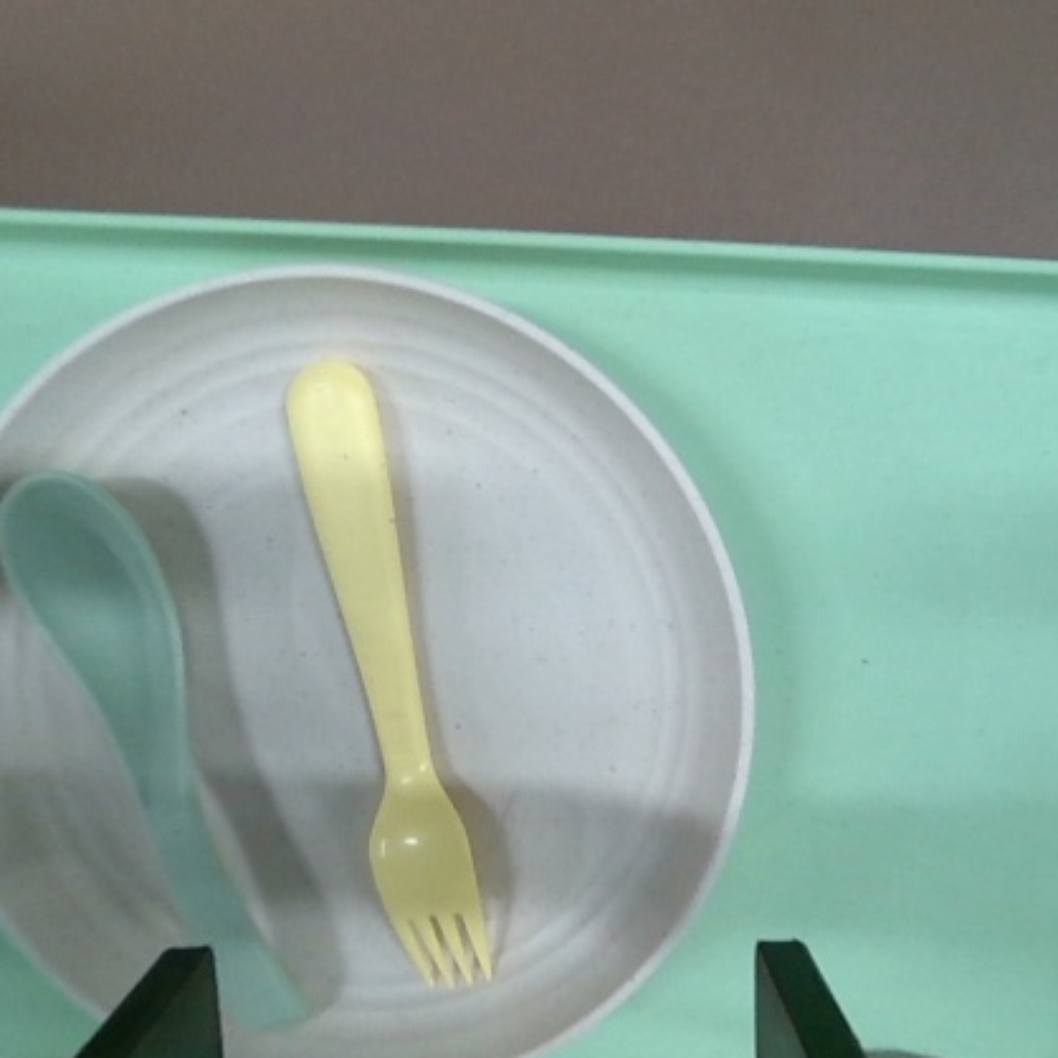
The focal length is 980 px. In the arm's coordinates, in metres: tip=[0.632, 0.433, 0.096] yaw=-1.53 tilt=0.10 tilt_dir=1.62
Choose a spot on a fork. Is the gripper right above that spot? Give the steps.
Fork: pixel (421, 849)
Going straight down, the gripper lands at: (540, 806)
Gap right in the picture ≈ -0.028 m
Gap up in the picture ≈ -0.009 m
Picture right, in the arm's axes = (cos(yaw), sin(yaw)) = (cos(-1.53), sin(-1.53)) = (0.041, -0.999)
Picture up, in the arm's axes = (-sin(yaw), cos(yaw)) = (0.999, 0.041)
Move = gap right × picture right + gap up × picture up = -0.028 × (0.041, -0.999) + (-0.009) × (0.999, 0.041) = (-0.010, 0.028) m
New position = tip + move = (0.632, 0.433) + (-0.010, 0.028) = (0.622, 0.461) m
Length of the move = √((-0.010)² + 0.028²) = 0.030 m
Lined up (within 0.02 m)? 0.030 ≥ 0.02, so no
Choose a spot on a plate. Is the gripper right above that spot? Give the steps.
Plate: pixel (578, 608)
Going straight down, the gripper lands at: (540, 806)
Gap right in the picture ≈ 0.010 m
Gap up in the picture ≈ 0.051 m
Picture right, in the arm's axes = (cos(yaw), sin(yaw)) = (cos(-1.53), sin(-1.53)) = (0.041, -0.999)
Picture up, in the arm's axes = (-sin(yaw), cos(yaw)) = (0.999, 0.041)
Move = gap right × picture right + gap up × picture up = 0.010 × (0.041, -0.999) + 0.051 × (0.999, 0.041) = (0.051, -0.008) m
New position = tip + move = (0.632, 0.433) + (0.051, -0.008) = (0.683, 0.425) m
Length of the move = √(0.051² + (-0.008)²) = 0.052 m
Lined up (within 0.02 m)? 0.052 ≥ 0.02, so no
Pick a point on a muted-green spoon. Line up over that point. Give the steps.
Muted-green spoon: pixel (77, 558)
Going straight down, the gripper lands at: (540, 806)
Gap right in the picture ≈ -0.105 m
Gap up in the picture ≈ 0.065 m
Picture right, in the arm's axes = (cos(yaw), sin(yaw)) = (cos(-1.53), sin(-1.53)) = (0.041, -0.999)
Picture up, in the arm's axes = (-sin(yaw), cos(yaw)) = (0.999, 0.041)
Move = gap right × picture right + gap up × picture up = -0.105 × (0.041, -0.999) + 0.065 × (0.999, 0.041) = (0.061, 0.108) m
New position = tip + move = (0.632, 0.433) + (0.061, 0.108) = (0.693, 0.541) m
Length of the move = √(0.061² + 0.108²) = 0.124 m
Lined up to begin with (within 0.02 m)? 0.124 ≥ 0.02, so no
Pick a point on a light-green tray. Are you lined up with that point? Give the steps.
Light-green tray: pixel (970, 469)
Going straight down, the gripper lands at: (540, 806)
Gap right in the picture ≈ 0.105 m
Gap up in the picture ≈ 0.084 m
Picture right, in the arm's axes = (cos(yaw), sin(yaw)) = (cos(-1.53), sin(-1.53)) = (0.041, -0.999)
Picture up, in the arm's axes = (-sin(yaw), cos(yaw)) = (0.999, 0.041)
Move = gap right × picture right + gap up × picture up = 0.105 × (0.041, -0.999) + 0.084 × (0.999, 0.041) = (0.088, -0.101) m
New position = tip + move = (0.632, 0.433) + (0.088, -0.101) = (0.720, 0.332) m
Length of the move = √(0.088² + (-0.101)²) = 0.134 m
Lined up (within 0.02 m)? 0.134 ≥ 0.02, so no
